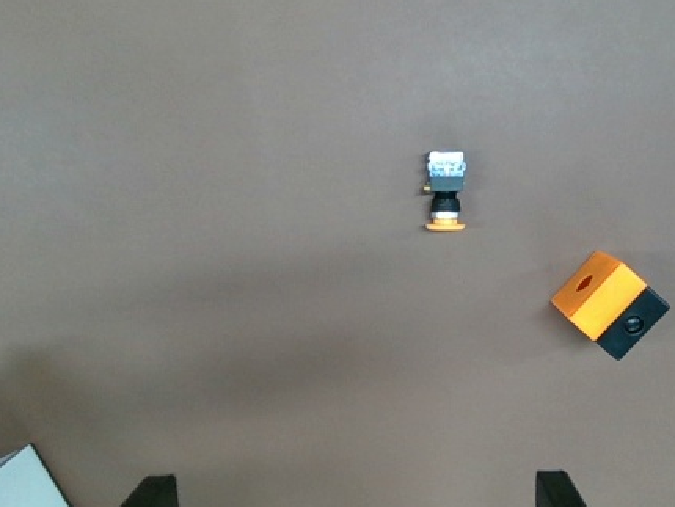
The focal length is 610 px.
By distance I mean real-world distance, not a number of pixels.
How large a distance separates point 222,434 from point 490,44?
19.40 inches

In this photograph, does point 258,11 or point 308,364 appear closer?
point 258,11

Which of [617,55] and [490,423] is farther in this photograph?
[490,423]

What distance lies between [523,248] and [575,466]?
0.25 meters

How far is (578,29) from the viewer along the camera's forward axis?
56.3 centimetres

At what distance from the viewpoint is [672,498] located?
0.63 metres

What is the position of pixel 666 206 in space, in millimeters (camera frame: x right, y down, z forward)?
(331, -48, 582)

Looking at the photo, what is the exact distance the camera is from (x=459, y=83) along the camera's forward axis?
1.918 feet

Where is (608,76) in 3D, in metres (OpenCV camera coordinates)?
(0.263, -0.172, 0.567)

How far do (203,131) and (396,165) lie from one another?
0.639 feet

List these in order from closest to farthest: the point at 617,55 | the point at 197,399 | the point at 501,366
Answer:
1. the point at 617,55
2. the point at 501,366
3. the point at 197,399

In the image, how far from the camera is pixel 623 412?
0.62m

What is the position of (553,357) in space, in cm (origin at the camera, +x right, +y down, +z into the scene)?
(22.8, 11.0, 62.1)

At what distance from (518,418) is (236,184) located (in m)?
0.39

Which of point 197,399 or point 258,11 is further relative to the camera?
point 197,399

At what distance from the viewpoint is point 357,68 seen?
23.35 inches

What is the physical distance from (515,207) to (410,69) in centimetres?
17.1

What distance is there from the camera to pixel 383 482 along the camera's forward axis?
2.184 feet

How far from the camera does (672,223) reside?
0.58 meters

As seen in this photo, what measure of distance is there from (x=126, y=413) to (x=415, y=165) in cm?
41.1

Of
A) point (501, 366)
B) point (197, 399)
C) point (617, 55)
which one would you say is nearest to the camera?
point (617, 55)

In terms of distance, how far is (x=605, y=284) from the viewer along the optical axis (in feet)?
1.74

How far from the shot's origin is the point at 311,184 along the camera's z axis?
2.026 ft
